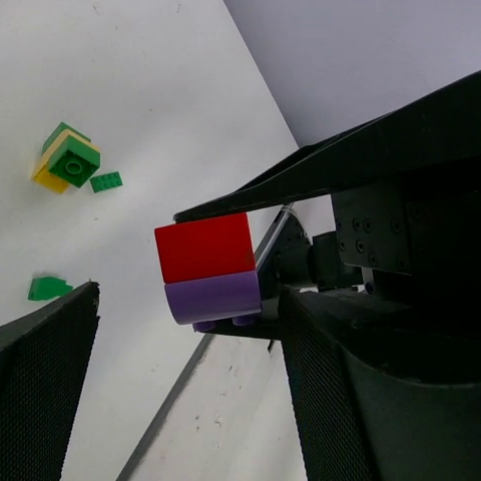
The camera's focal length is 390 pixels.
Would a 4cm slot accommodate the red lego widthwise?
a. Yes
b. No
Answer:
a. Yes
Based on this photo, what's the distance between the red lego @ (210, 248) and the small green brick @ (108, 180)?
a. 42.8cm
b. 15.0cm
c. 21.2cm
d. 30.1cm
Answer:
d. 30.1cm
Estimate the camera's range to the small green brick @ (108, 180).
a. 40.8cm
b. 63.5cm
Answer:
a. 40.8cm
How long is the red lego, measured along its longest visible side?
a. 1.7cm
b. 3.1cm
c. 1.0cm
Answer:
b. 3.1cm
